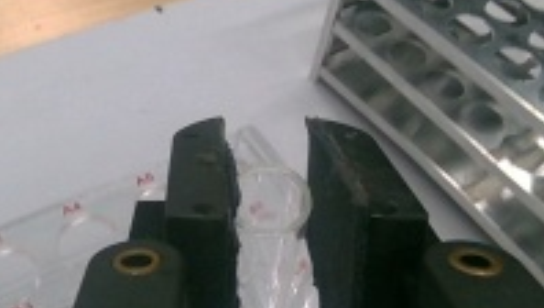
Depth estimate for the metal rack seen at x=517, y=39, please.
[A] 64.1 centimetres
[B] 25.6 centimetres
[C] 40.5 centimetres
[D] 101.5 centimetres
B
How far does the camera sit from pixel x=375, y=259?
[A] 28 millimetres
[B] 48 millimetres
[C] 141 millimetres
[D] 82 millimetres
D
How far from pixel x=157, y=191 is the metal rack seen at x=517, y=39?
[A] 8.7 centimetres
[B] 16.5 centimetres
B
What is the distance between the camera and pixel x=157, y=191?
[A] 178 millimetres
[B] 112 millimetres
A
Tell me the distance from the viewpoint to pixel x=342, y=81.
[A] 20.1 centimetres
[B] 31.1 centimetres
B
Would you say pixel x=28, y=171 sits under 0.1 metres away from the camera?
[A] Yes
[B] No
B
